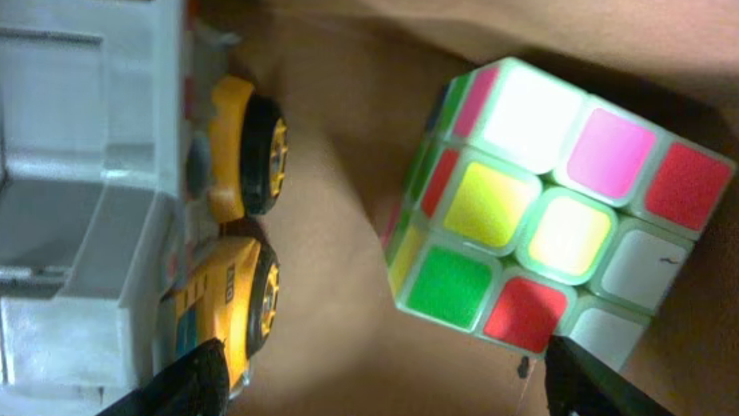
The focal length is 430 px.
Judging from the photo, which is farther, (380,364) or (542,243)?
(380,364)

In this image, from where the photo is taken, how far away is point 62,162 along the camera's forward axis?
7.7 centimetres

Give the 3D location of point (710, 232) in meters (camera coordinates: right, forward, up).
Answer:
(0.081, 0.101, -0.006)

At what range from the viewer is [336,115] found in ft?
0.46

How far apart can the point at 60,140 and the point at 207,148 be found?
1.07 inches

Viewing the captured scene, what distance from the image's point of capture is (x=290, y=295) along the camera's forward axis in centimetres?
15.1

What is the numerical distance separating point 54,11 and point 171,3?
0.02m

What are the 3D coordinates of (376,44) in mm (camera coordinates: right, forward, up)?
(2, 136, 52)

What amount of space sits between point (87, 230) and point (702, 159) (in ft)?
0.40

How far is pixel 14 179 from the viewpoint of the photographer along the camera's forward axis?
0.08 meters

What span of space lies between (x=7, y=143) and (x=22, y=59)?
15mm

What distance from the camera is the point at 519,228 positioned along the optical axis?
0.301ft

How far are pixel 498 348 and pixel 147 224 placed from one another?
129 millimetres

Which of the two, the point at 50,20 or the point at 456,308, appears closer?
the point at 50,20

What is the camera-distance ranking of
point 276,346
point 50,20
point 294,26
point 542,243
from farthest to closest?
point 276,346, point 294,26, point 542,243, point 50,20

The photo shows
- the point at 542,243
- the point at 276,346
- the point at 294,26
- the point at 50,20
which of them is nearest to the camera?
the point at 50,20

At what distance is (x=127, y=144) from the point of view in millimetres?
76

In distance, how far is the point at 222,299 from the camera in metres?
0.11

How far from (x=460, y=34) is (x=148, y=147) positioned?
7.1 centimetres

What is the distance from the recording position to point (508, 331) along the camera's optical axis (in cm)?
9.7

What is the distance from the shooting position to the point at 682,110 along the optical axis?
10.9cm

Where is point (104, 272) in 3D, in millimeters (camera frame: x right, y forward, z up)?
(-43, 71, -11)

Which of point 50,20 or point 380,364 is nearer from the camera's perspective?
point 50,20
